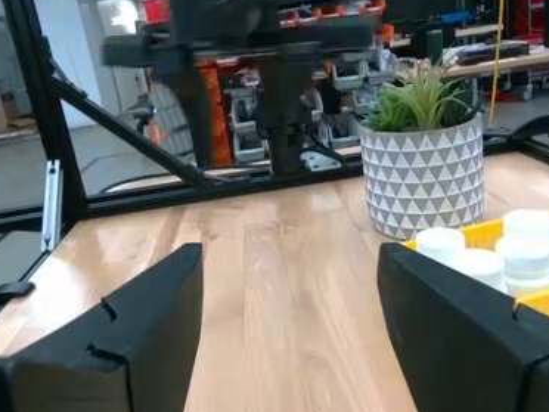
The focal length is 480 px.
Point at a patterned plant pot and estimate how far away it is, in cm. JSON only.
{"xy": [422, 167], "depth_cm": 49.8}
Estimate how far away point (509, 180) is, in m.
0.650
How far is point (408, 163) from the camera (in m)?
0.503
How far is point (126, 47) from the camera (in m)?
0.329
